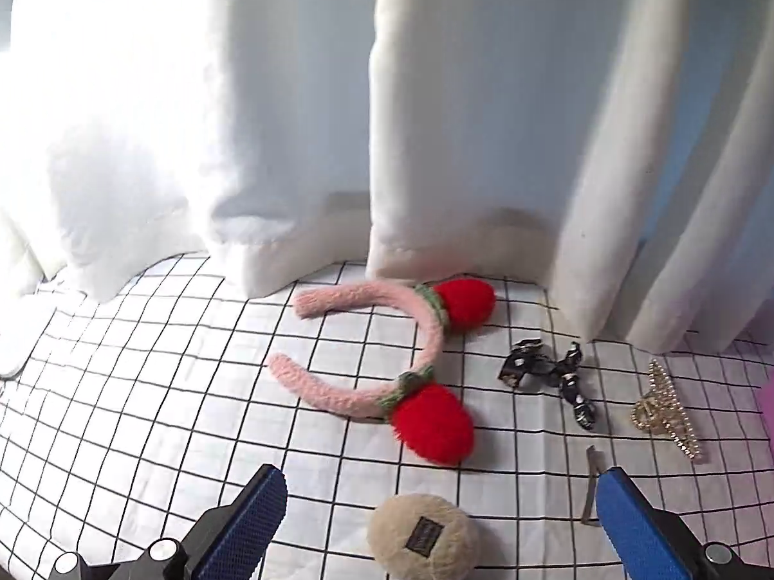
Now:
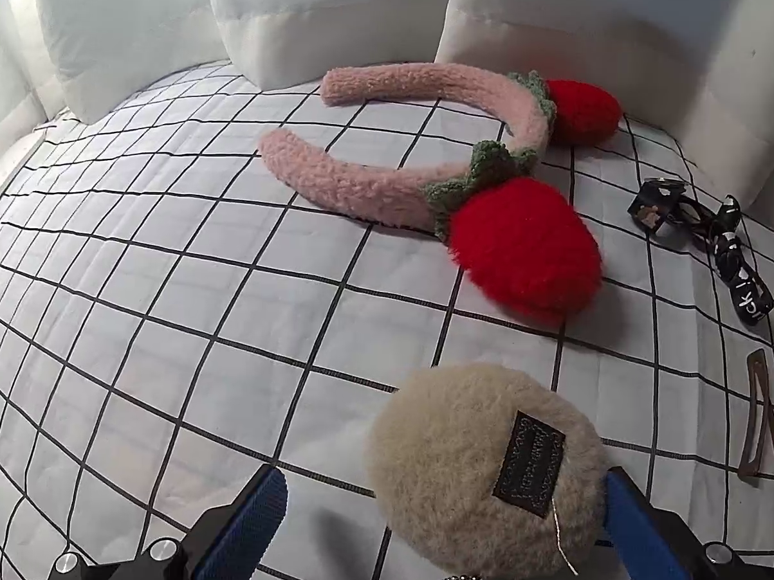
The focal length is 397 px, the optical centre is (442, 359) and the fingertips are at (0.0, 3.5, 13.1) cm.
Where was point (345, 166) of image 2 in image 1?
[330, 389]
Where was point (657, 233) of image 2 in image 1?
[520, 385]
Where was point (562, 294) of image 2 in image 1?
[454, 452]
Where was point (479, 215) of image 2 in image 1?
[407, 413]
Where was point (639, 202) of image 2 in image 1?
[503, 373]
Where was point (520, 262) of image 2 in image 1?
[429, 440]
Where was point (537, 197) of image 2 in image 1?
[437, 398]
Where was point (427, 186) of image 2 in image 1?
[378, 401]
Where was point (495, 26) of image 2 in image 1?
[404, 252]
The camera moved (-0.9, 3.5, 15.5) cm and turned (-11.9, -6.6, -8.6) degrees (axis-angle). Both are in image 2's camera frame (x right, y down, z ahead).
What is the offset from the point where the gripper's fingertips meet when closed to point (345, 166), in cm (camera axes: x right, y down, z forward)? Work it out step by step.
In image 1: (330, 389)
Lens distortion: too large to triangulate
Estimated depth: about 15.8 cm
Right of the camera: about -4.3 cm
Down from the camera: about -8.6 cm
Offset = (right, down, depth) - fingertips = (-4.3, -8.6, 15.8) - (0.0, 3.5, 13.1) = (-4.3, -12.1, 2.7) cm
Between the fingers? no
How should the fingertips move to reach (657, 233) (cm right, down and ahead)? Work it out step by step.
In image 1: (520, 385)
Lens distortion: too large to triangulate
Estimated depth: about 19.3 cm
Right of the camera: about 12.2 cm
Down from the camera: about -7.1 cm
Offset = (right, down, depth) - fingertips = (12.2, -7.1, 19.3) - (0.0, 3.5, 13.1) = (12.2, -10.6, 6.2) cm
Between the fingers? no
